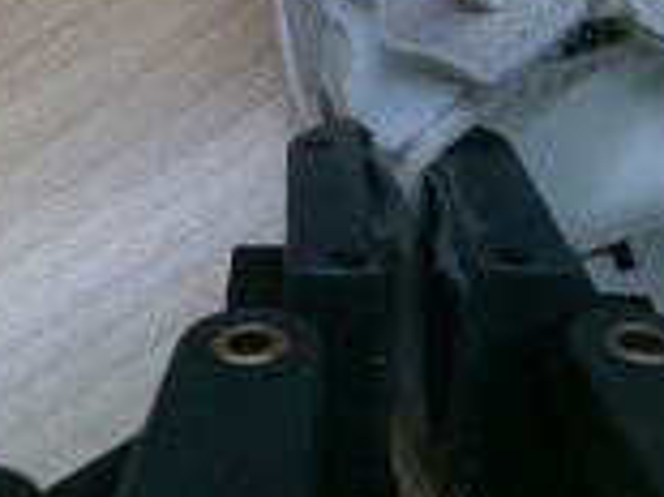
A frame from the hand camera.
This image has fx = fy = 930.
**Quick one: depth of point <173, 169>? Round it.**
17 centimeters.

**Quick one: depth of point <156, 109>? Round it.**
17 centimeters.

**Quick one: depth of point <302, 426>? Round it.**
7 centimeters.

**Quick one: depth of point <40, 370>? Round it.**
15 centimeters.

